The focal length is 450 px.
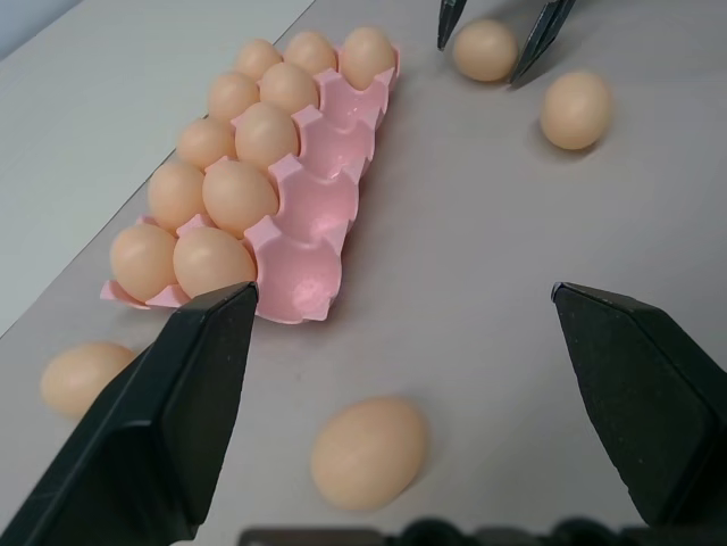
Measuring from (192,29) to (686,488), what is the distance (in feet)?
1.871

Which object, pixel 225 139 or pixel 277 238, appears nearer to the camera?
pixel 277 238

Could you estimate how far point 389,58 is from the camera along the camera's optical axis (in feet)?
0.983

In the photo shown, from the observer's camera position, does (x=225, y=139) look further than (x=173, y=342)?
Yes

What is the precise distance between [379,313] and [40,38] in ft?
2.100

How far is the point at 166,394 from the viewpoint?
0.200 feet

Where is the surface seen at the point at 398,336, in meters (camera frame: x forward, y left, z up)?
(0.217, -0.016, -0.030)

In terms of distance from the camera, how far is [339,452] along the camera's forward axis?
160mm

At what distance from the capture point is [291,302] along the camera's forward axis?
23.0cm

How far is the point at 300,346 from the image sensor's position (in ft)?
0.750

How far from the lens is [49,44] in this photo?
1.819 ft

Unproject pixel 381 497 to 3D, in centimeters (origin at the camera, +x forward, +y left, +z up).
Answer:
(16.4, -0.6, -8.2)

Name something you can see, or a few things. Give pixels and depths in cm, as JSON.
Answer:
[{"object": "egg", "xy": [370, 451], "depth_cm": 16.1}]

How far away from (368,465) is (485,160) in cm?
19.0

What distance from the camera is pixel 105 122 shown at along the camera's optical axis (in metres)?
0.413

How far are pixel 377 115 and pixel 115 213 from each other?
211 mm

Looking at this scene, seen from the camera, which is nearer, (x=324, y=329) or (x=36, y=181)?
(x=324, y=329)

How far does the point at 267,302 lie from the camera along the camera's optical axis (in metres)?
0.224
